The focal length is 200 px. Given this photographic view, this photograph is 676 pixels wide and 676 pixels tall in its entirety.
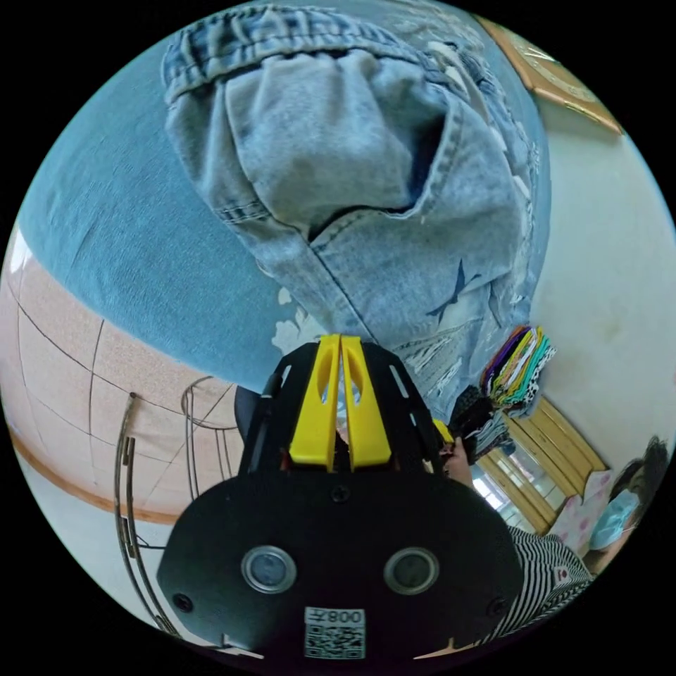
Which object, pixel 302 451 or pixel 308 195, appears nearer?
pixel 302 451

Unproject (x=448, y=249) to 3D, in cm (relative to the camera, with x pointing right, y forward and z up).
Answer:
(14.7, 23.3, 13.0)

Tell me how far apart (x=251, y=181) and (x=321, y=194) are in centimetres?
4.4

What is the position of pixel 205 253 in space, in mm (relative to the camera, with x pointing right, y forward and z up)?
(-117, 137, 78)

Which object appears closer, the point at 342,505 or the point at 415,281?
the point at 342,505

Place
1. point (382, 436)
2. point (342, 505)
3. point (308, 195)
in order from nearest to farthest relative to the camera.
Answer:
point (342, 505) → point (382, 436) → point (308, 195)

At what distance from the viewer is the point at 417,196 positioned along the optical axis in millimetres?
107

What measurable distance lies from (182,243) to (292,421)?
0.17 m

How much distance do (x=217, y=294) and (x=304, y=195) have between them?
12.0cm

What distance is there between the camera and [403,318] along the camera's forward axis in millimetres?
288

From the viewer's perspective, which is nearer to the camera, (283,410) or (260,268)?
(283,410)

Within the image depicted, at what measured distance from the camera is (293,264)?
168 mm

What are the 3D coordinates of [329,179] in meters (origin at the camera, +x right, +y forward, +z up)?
(-0.007, 0.089, 0.093)

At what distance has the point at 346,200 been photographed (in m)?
0.11

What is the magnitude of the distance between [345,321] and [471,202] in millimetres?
185

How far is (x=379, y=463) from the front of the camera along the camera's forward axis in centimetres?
6.2

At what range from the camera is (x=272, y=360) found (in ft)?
0.77

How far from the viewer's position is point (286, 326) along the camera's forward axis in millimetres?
217

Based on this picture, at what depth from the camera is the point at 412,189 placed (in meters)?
0.10

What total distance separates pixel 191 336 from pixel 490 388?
1.55m

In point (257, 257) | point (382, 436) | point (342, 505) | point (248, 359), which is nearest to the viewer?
point (342, 505)

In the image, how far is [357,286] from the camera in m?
0.22

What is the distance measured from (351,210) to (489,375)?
1.38 meters
